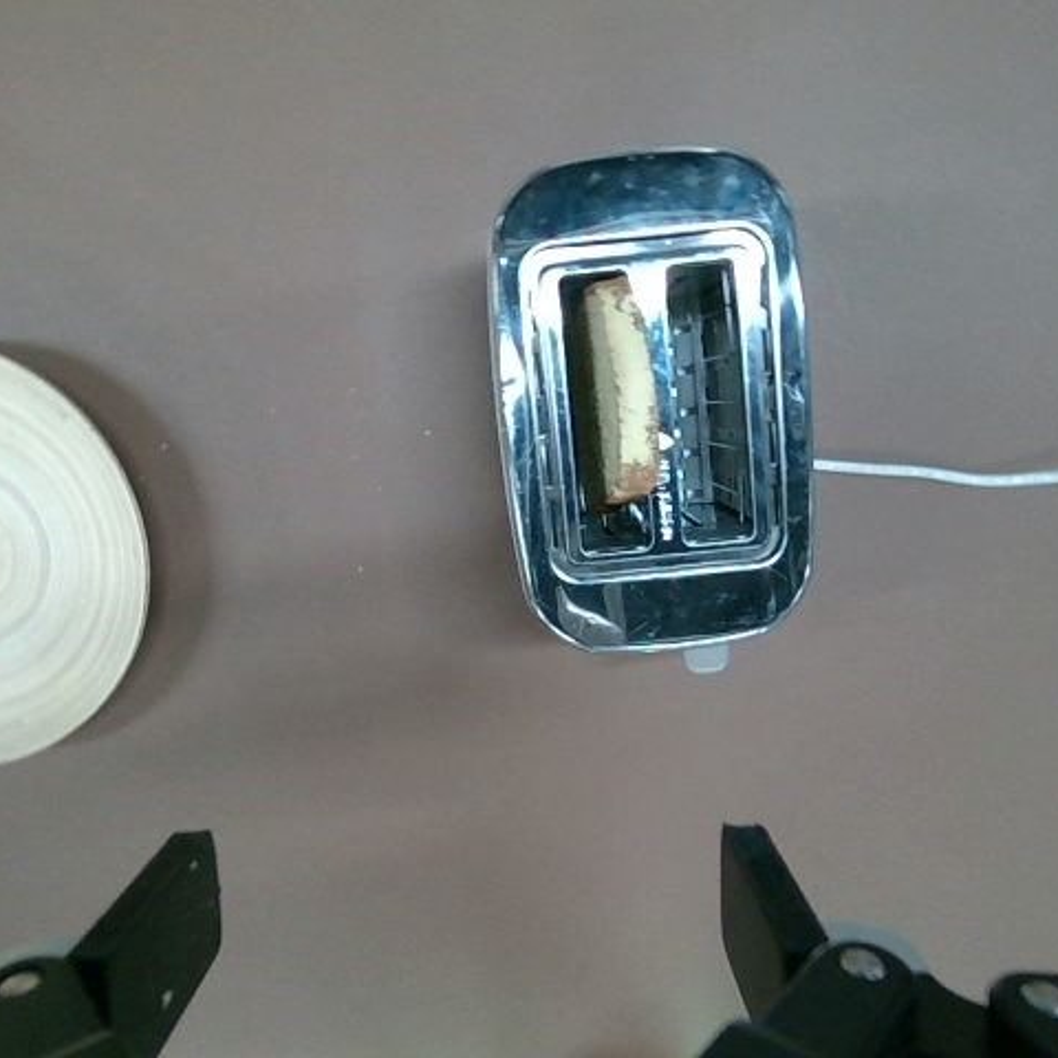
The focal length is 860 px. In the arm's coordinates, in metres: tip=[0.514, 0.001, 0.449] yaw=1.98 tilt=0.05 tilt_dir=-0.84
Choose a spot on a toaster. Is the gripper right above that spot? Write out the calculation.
Toaster: at (653, 397)
Where the gripper would land: (525, 580)
Error right in the image ≈ 0.060 m
Error up in the image ≈ 0.090 m
Image right, in the arm's axes = (cos(yaw), sin(yaw)) = (cos(1.98), sin(1.98)) = (-0.398, 0.917)
Image up, in the arm's axes = (-sin(yaw), cos(yaw)) = (-0.917, -0.398)
Move = error right * image right + error up * image up = 0.060 * (-0.398, 0.917) + 0.090 * (-0.917, -0.398) = (-0.106, 0.019) m
Target = tip + move = (0.514, 0.001) + (-0.106, 0.019) = (0.408, 0.020) m
Length of the move = sqrt((-0.106)^2 + 0.019^2) = 0.108 m
Lined up (within 0.02 m)? 0.108 >= 0.02, so no
